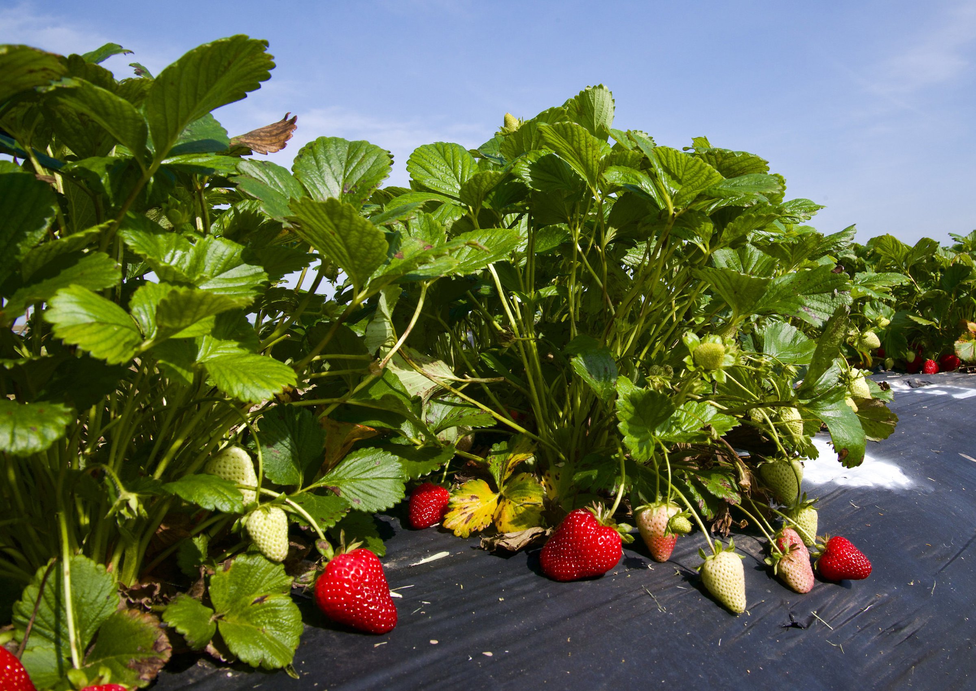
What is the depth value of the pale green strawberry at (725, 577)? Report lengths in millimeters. Approx. 424 mm.
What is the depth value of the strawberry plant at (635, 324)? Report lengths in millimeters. Approx. 506 mm.
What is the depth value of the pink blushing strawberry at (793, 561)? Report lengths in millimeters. Approx. 464 mm.
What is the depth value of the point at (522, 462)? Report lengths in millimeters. Approx. 527 mm.
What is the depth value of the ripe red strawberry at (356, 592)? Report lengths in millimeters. Approx. 350 mm.
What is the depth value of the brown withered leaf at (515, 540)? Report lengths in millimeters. Approx. 461 mm.
